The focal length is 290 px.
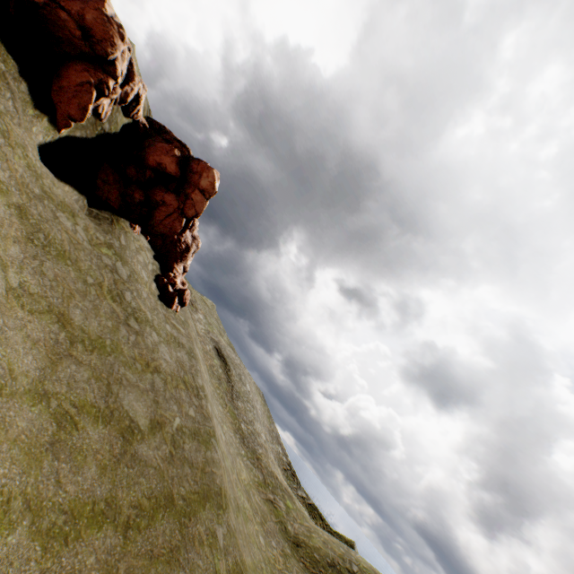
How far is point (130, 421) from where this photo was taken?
1239 centimetres

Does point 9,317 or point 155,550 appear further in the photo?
point 155,550

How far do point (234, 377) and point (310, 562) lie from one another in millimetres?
23821

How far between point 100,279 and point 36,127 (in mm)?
7800

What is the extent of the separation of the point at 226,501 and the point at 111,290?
13101mm

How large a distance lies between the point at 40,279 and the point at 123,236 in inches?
355

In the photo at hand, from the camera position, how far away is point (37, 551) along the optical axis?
23.3 ft

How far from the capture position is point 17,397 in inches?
321

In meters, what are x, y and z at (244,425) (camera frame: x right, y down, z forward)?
(-5.29, 17.20, 35.62)

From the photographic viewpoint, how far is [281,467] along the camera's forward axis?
50.9 meters

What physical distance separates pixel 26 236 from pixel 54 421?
22.8 feet

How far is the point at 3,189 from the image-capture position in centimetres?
1052

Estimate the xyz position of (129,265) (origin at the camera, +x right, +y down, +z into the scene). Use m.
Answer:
(-10.03, -1.34, 18.28)

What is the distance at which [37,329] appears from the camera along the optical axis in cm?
993

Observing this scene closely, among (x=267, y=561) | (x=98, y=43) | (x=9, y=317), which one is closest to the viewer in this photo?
(x=9, y=317)

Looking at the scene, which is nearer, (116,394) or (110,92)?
(116,394)

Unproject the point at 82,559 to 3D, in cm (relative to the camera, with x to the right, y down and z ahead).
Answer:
(-576, 768, 810)

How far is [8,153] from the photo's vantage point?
1145 cm

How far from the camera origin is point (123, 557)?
9227 millimetres

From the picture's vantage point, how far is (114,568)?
8.80 meters

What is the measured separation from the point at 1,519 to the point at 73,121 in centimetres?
1731

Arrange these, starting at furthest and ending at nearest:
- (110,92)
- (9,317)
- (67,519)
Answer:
(110,92) > (9,317) > (67,519)

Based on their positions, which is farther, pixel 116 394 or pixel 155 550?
pixel 116 394
